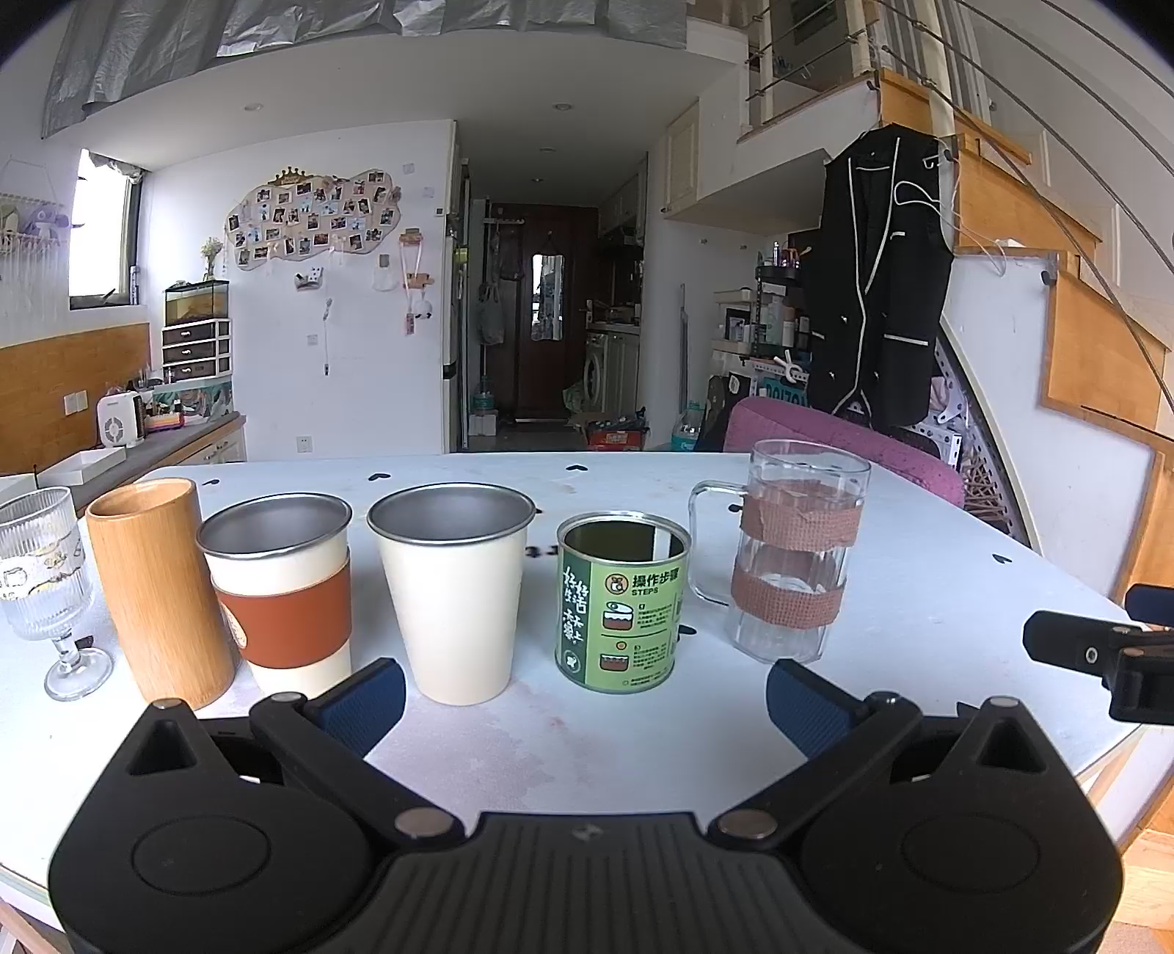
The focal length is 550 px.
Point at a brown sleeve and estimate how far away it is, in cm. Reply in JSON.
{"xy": [289, 629], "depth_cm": 21.8}
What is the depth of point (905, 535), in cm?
52.1
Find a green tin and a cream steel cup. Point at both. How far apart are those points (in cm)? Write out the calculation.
Green tin: pixel (622, 602), depth ≈ 26.3 cm
Cream steel cup: pixel (456, 588), depth ≈ 23.2 cm
Difference in the image plane ≈ 7.4 cm
Depth difference = 26.3 − 23.2 = 3.1 cm
Total distance = √(difference in the image plane² + depth difference²) = √(7.4² + 3.1²) = 8.0 cm
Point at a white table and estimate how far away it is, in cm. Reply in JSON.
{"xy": [918, 588], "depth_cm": 40.6}
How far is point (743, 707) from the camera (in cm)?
27.6
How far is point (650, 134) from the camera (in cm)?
212.4
